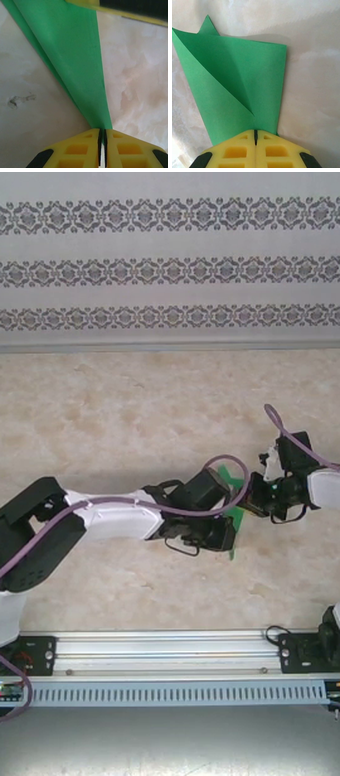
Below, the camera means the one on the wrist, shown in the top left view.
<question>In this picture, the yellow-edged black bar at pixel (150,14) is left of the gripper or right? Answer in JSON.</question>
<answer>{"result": "right"}</answer>
